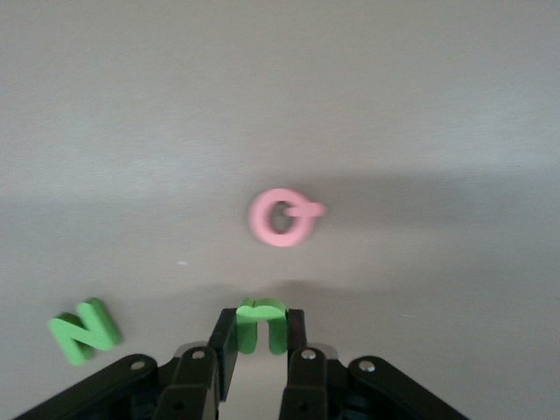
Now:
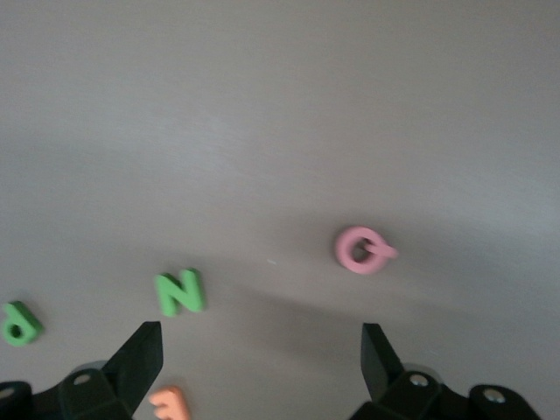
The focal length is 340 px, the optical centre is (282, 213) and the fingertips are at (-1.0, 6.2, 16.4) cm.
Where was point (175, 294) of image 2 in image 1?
[76, 335]
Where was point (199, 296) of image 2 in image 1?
[106, 329]
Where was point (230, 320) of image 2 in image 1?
[154, 346]
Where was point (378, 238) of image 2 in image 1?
[296, 197]
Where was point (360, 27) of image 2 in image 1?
out of view
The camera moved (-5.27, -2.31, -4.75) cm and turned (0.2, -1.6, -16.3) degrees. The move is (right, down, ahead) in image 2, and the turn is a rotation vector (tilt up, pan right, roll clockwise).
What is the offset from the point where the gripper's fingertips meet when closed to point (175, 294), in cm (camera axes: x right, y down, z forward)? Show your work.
Match in image 1: (76, 335)
Lens distortion: small
With the camera's turn undone = (76, 335) rotated by (-0.2, 1.6, 16.3) degrees = (63, 274)
Parallax in x = 63 - 175 = -112 px
Pixels from centre = 63 - 282 = -219 px
Depth = (focal length × move right - pixels from centre × move ahead) / parallax = (340 × (-5.27) - (-219) × (-4.75)) / (-112) = (-1791.8 - 1040.25) / (-112) = -2832.05 / (-112) = 25.3 cm
Right of the camera = (x - centre x) × depth / focal length = (175 - 282) × 25.3 / 340 = -8.0 cm
Down from the camera = (y - centre y) × depth / focal length = (294 - 213) × 25.3 / 340 = 6.0 cm
From the fingertips = (right, down, depth) - fingertips = (-8.0, 6.0, 25.3) - (-1.0, 6.2, 16.4) = (-7.0, -0.2, 8.9) cm
If I closed now, would that point be between the fingertips? no
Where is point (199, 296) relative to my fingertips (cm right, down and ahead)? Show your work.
Match in image 1: (106, 329)
Lens distortion: small
With the camera's turn undone = (106, 329) rotated by (-0.2, 1.6, 16.3) degrees = (92, 277)
Parallax in x = 92 - 199 = -107 px
Pixels from centre = 92 - 282 = -190 px
Depth = (focal length × move right - pixels from centre × move ahead) / parallax = (340 × (-5.27) - (-190) × (-4.75)) / (-107) = (-1791.8 - 902.5) / (-107) = -2694.3 / (-107) = 25.2 cm
Right of the camera = (x - centre x) × depth / focal length = (199 - 282) × 25.2 / 340 = -6.2 cm
Down from the camera = (y - centre y) × depth / focal length = (296 - 213) × 25.2 / 340 = 6.2 cm
From the fingertips = (right, down, depth) - fingertips = (-6.2, 6.2, 25.2) - (-1.0, 6.2, 16.4) = (-5.2, 0.0, 8.8) cm
If I closed now, would that point be between the fingertips? no
